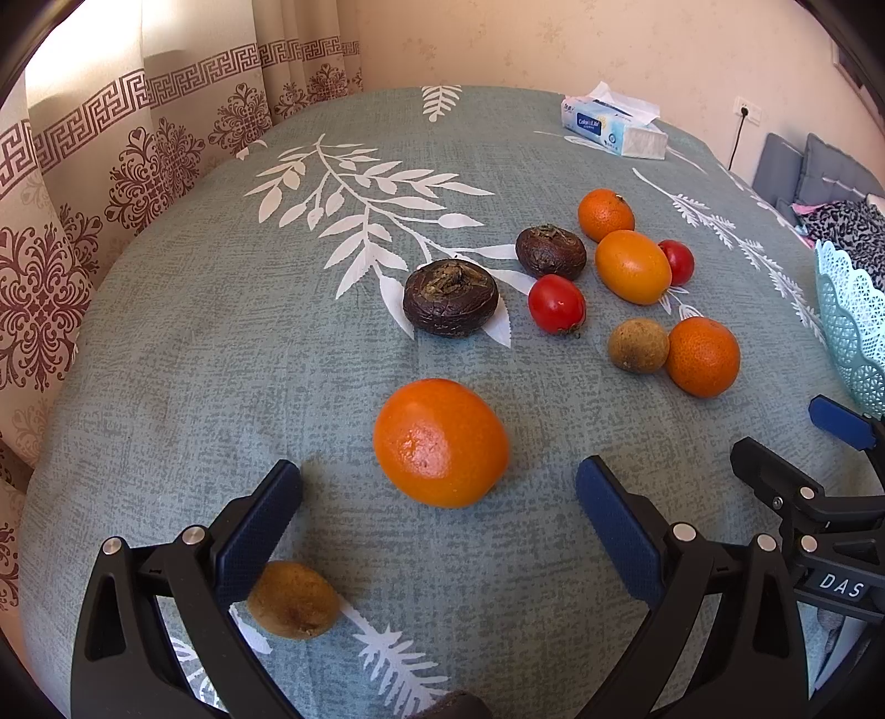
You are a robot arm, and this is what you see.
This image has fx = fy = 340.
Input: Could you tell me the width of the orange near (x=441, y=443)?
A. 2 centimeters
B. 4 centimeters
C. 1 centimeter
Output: B.
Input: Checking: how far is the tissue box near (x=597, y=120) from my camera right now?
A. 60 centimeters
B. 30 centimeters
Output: B.
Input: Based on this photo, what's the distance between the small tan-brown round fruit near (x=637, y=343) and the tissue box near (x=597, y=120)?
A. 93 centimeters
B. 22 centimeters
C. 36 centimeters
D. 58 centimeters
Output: C.
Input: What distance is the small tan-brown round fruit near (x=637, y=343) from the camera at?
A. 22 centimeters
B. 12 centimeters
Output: B.
